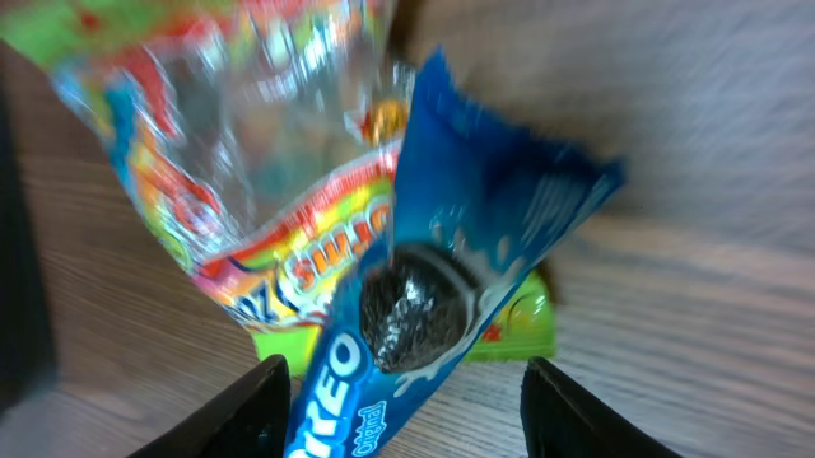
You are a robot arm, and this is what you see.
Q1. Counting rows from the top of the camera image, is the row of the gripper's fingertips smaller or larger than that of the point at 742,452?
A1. smaller

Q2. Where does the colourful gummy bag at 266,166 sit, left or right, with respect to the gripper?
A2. left

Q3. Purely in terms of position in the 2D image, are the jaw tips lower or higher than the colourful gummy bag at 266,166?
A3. lower

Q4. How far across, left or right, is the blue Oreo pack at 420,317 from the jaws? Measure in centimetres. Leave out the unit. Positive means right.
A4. 0.5

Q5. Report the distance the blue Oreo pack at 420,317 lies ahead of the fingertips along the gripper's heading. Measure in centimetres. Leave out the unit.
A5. 2.1

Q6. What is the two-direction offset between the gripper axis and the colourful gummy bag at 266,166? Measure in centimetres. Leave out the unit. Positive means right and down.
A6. [-4.4, -3.4]

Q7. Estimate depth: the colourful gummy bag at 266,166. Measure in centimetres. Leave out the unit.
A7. 13.2

